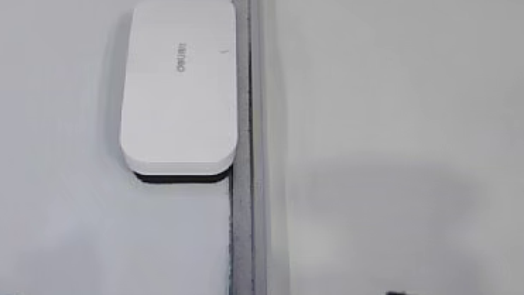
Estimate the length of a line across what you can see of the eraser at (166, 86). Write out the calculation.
Actual span ~ 6.1 cm
Opposite edges: (123, 86), (236, 86)
Span in pixels = 236 - 123 = 113 px
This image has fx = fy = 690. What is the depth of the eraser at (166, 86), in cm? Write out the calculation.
Depth = focal length * actual span / span in pixels = 690 * 6.1 / 113 = 37.2 cm
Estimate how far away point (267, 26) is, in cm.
45.8
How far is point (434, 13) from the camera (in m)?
0.464
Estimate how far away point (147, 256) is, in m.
0.347
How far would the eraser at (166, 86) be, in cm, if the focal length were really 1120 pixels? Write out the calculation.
Depth = focal length * actual span / span in pixels = 1120 * 6.1 / 113 = 60.5 cm
